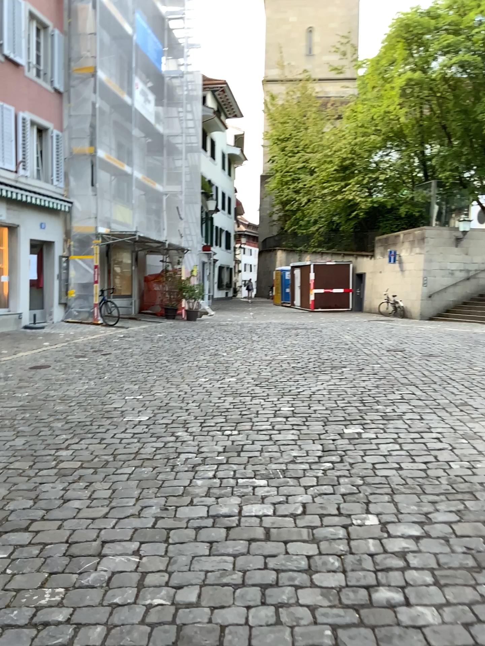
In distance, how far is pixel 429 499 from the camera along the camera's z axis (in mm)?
2961

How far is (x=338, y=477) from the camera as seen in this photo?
3.35 meters

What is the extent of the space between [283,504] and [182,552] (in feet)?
2.29

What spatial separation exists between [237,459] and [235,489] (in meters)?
0.52

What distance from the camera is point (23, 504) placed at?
3.08m

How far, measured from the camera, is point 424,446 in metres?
3.87

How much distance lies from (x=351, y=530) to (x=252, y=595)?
711 mm

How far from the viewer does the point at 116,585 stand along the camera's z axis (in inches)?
88.5

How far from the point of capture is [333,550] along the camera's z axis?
2.48 m

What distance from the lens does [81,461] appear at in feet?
12.3

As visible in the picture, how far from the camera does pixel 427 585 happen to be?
2186 mm

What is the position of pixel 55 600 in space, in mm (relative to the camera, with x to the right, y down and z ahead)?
(-758, 1129, 2166)

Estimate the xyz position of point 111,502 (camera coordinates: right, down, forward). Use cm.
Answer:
(-75, 103, 306)

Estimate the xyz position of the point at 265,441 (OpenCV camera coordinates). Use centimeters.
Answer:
(17, 92, 411)

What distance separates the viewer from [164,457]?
12.5 ft
